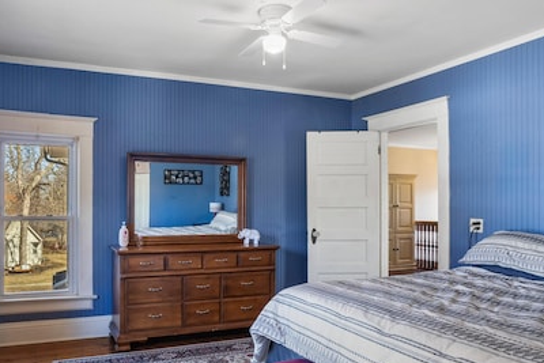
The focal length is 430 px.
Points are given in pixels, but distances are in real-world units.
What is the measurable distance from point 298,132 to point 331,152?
434 mm

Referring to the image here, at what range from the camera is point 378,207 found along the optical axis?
15.9 feet

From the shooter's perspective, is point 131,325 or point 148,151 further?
point 148,151

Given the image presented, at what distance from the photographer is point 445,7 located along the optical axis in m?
2.97

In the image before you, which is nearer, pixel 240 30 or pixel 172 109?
pixel 240 30

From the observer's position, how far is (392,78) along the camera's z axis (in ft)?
14.9

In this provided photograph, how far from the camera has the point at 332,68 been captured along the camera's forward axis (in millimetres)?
4169

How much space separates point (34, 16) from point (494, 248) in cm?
354

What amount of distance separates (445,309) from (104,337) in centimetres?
298

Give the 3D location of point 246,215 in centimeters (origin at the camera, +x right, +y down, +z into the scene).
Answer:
(-28, 36, 443)

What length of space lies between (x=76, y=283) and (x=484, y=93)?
3.86 metres

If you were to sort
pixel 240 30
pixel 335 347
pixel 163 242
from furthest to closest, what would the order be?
pixel 163 242 > pixel 240 30 > pixel 335 347

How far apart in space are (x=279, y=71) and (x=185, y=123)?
1039mm

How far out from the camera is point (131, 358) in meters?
3.16

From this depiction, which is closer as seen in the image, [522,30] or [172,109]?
[522,30]

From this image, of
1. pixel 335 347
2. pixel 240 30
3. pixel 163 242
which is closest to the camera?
pixel 335 347

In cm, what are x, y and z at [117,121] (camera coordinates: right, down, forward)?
(-146, -56, 390)

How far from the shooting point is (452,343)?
1.59m

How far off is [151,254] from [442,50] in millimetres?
2946

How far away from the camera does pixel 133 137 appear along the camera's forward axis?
397 cm

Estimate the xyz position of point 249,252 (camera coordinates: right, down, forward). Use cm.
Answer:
(-22, 66, 394)

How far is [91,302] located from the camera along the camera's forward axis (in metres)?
3.71

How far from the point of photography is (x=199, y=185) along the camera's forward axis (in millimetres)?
4181
